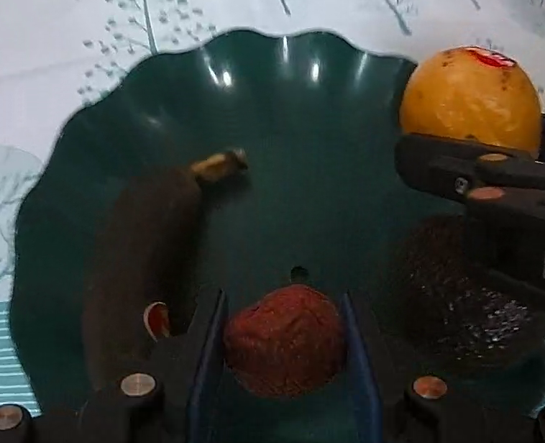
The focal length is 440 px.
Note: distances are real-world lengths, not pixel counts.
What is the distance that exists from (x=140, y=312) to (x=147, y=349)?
13 mm

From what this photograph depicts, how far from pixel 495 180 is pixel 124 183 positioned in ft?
0.482

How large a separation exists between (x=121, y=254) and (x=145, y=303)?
20 millimetres

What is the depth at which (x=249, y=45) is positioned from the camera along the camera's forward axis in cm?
20.6

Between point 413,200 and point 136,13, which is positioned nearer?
point 413,200

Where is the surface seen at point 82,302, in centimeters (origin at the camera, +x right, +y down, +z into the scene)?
(-7.4, 3.2, 16.0)

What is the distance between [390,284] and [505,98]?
0.324 ft

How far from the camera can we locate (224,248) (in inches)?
7.36

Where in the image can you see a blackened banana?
(143, 259)

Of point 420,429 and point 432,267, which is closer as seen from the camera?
point 420,429

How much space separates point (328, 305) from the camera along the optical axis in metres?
0.115

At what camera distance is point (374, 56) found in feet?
0.702

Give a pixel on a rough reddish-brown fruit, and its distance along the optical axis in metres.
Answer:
[285,341], 0.105 metres

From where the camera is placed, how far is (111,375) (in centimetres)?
13.3

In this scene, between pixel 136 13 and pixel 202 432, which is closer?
pixel 202 432

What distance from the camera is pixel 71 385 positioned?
0.144 metres

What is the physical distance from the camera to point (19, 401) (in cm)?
15.7

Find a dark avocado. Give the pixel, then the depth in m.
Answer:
(466, 302), 0.143 m

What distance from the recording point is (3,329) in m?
0.167

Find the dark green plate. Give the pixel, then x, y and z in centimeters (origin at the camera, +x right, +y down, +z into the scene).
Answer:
(315, 108), at (2.2, -5.6, 21.4)

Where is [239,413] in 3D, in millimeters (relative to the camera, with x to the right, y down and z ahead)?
(-13, 77, 165)
